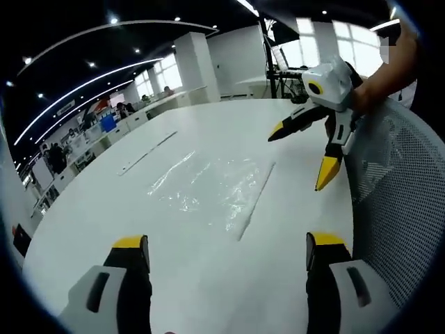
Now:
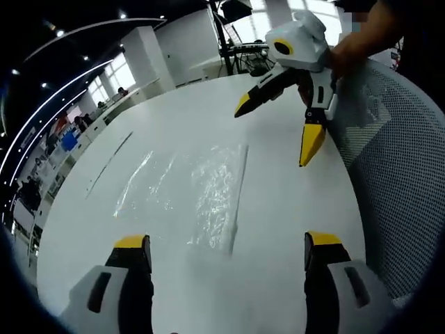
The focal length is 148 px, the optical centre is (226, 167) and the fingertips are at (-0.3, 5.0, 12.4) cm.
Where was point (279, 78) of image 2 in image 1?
[310, 112]
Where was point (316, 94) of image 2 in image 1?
[337, 132]
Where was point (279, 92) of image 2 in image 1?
[308, 124]
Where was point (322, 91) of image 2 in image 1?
[342, 129]
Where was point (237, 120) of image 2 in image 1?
[269, 143]
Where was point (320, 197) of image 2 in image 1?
[325, 217]
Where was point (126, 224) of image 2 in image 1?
[152, 211]
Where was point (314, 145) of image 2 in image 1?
[329, 175]
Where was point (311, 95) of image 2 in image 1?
[333, 131]
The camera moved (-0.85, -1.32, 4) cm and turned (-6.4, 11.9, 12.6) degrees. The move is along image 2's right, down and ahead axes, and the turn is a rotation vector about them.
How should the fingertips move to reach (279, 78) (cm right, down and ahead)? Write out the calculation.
Same point in image 1: (310, 112)
Lens distortion: too large to triangulate
Depth ≈ 19.4 cm
Right of the camera ≈ 8.6 cm
Down from the camera ≈ -14.3 cm
From the fingertips = (right, down, depth) - fingertips = (8.6, -14.3, 19.4) - (-0.3, 5.0, 12.4) = (8.9, -19.3, 7.0) cm
Would the fingertips close on that exact spot? no
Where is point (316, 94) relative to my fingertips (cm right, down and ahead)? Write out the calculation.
Same point in image 1: (337, 132)
Lens distortion: too large to triangulate
Depth ≈ 14.4 cm
Right of the camera ≈ 11.4 cm
Down from the camera ≈ -9.2 cm
From the fingertips = (right, down, depth) - fingertips = (11.4, -9.2, 14.4) - (-0.3, 5.0, 12.4) = (11.7, -14.2, 2.0) cm
Would the fingertips close on that exact spot? no
